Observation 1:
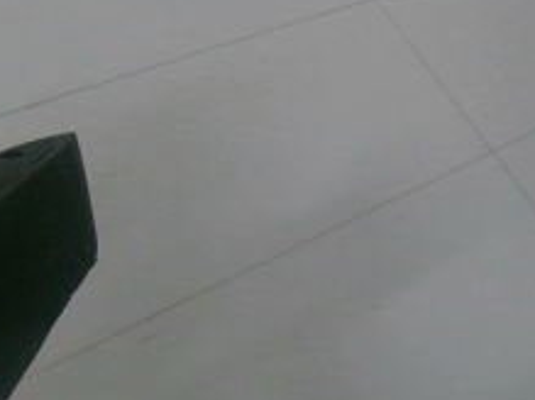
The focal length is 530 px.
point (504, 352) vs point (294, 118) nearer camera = point (504, 352)
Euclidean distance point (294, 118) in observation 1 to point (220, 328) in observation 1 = 0.087 m
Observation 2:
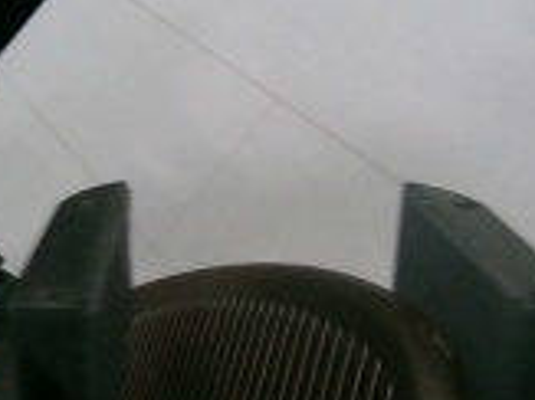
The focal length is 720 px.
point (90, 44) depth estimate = 0.446 m
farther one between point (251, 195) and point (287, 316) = point (251, 195)
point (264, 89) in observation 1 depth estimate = 0.217 m
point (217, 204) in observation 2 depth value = 0.332 m
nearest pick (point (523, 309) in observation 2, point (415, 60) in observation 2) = point (523, 309) in observation 2
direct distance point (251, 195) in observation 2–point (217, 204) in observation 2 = 0.018 m
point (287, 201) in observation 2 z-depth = 0.311 m
